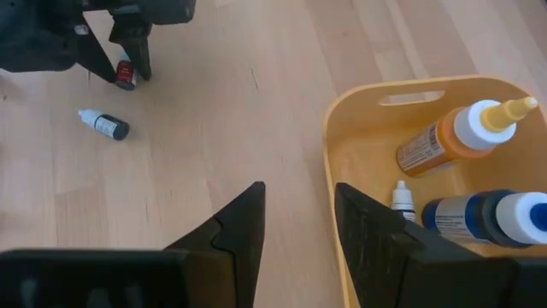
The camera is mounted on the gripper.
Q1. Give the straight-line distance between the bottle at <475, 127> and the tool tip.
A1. 12 cm.

